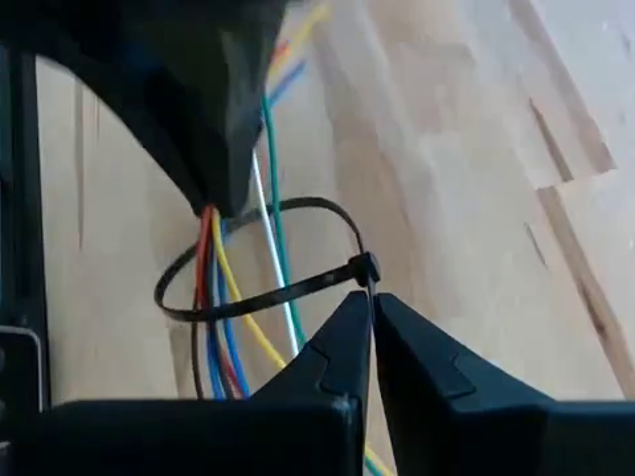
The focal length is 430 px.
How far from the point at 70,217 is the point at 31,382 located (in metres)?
0.077

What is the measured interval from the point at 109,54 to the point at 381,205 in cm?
12.9

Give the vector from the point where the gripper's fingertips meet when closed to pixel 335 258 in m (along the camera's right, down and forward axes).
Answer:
(-0.007, -0.010, 0.085)

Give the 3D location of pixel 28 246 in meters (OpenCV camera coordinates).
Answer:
(-0.136, 0.004, 0.207)

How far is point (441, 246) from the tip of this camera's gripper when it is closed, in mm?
95

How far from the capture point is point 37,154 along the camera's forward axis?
22.2 centimetres

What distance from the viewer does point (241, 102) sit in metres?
0.116

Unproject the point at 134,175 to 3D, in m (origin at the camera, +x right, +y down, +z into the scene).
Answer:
(-0.090, -0.031, 0.215)

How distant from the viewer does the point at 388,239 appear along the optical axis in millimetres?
195

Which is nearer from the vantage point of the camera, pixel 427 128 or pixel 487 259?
pixel 487 259

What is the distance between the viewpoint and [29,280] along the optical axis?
20.1 cm

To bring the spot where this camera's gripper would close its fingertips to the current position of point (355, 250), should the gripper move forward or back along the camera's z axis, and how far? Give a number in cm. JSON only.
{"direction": "forward", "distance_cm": 8.6}

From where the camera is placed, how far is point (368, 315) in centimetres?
8.9

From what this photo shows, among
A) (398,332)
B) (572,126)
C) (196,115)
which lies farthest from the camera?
(572,126)

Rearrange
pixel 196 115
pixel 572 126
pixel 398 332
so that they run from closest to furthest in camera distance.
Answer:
1. pixel 398 332
2. pixel 196 115
3. pixel 572 126

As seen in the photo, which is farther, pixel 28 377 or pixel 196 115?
pixel 28 377

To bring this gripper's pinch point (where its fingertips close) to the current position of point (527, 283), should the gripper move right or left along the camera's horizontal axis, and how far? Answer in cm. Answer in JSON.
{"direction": "right", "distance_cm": 7.7}

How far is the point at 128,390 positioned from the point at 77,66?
133 mm

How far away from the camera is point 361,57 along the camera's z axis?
228mm

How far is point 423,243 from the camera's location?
0.634 feet

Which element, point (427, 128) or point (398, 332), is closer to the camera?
point (398, 332)

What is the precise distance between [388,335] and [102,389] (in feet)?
0.499

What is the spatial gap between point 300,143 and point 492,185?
0.095 metres

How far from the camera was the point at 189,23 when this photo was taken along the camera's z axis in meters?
0.092

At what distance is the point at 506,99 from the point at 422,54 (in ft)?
0.163

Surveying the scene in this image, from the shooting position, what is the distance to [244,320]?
18.8 centimetres

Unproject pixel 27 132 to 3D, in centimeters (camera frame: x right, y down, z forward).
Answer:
(-15.0, -5.5, 22.7)
